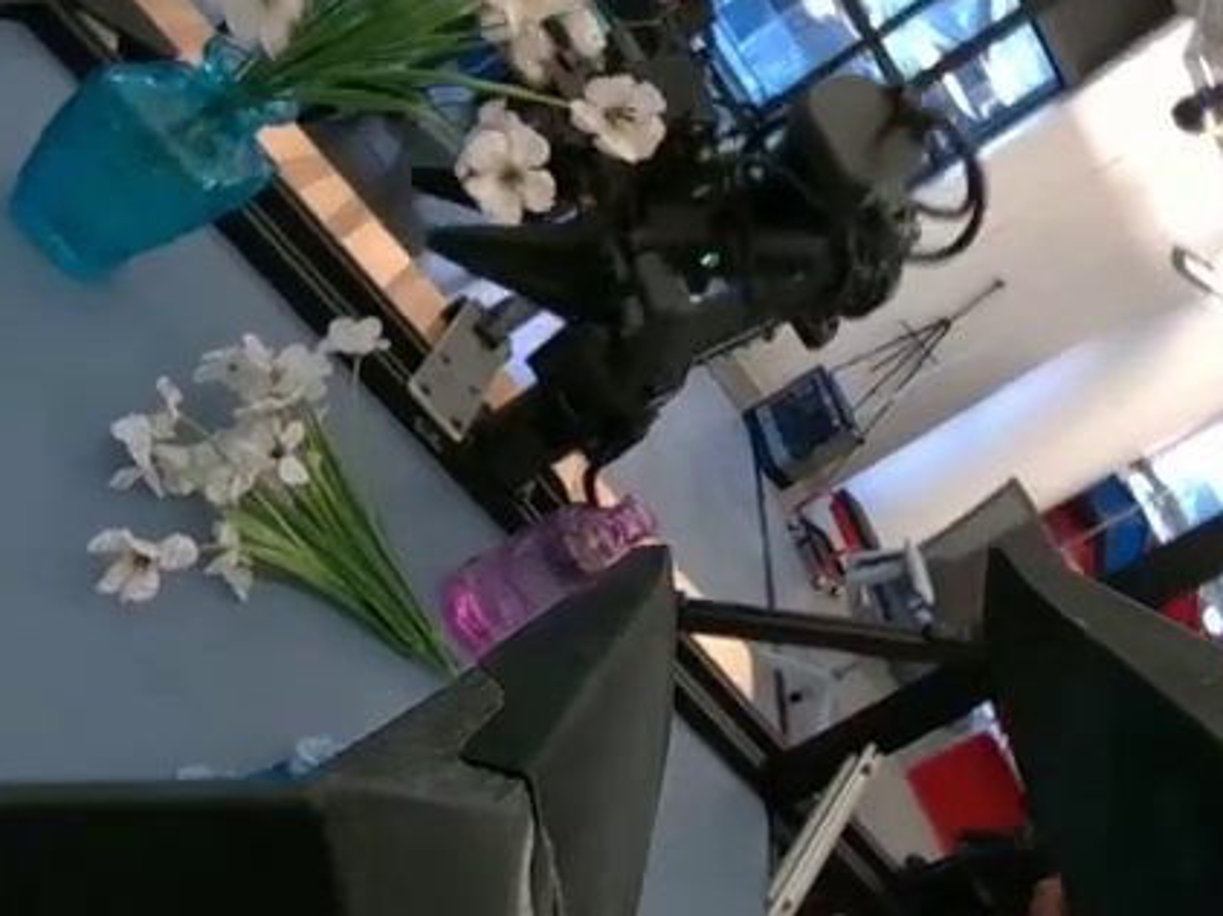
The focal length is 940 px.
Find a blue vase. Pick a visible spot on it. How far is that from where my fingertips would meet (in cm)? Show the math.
Where the fingertips would meet: pixel (833, 594), depth ≈ 11.0 cm
Blue vase: pixel (146, 160), depth ≈ 40.5 cm
Forward = object depth - fingertip depth = 40.5 - 11.0 = 29.5 cm
Right of the fingertips ≈ -27.2 cm
Down from the fingertips ≈ -13.6 cm
Distance = √(forward² + right² + down²) = √(29.5² + (-27.2)² + (-13.6)²) = 42.4 cm
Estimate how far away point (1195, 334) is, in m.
4.792
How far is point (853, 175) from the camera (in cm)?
43.2
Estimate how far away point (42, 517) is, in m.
0.358
